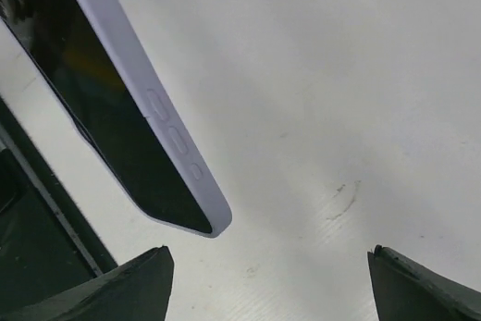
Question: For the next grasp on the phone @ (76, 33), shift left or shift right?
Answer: left

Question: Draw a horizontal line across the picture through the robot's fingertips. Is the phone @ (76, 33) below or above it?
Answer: above

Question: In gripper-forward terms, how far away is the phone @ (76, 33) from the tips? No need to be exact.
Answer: 0.04 m

